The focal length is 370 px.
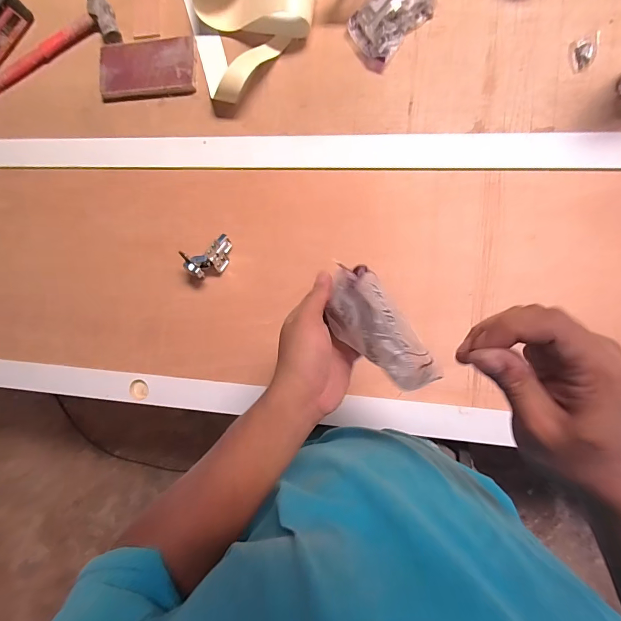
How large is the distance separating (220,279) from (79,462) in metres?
1.47

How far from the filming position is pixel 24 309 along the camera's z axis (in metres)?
0.68

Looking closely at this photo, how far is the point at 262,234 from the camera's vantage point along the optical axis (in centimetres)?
58.1

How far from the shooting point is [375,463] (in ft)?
1.09

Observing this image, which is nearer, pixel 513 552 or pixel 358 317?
pixel 513 552

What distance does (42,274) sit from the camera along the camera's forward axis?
2.192 feet

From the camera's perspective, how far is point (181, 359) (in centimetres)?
61.3

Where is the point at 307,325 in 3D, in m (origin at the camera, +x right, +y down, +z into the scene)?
(-0.002, 0.013, 0.315)

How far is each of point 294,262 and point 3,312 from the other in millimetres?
566

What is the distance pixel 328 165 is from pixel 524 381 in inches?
18.33

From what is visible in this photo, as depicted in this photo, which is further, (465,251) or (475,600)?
(465,251)

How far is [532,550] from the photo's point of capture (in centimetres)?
24.7

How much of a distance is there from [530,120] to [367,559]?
61.4 cm

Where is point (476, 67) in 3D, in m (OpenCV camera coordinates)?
(0.253, -0.369, 0.557)

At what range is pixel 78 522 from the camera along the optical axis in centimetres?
156.6

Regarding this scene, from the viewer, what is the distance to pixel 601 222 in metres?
0.51

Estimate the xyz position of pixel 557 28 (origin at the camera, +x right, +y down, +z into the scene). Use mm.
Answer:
(368, -420, 545)

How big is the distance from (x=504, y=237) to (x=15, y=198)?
0.83m

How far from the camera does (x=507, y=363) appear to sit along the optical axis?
213 millimetres

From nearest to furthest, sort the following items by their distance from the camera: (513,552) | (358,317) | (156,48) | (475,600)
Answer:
(475,600), (513,552), (358,317), (156,48)

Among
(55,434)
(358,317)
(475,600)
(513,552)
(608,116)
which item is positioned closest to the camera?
(475,600)

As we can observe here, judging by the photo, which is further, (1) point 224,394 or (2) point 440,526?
(1) point 224,394

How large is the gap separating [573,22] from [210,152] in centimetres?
58.0
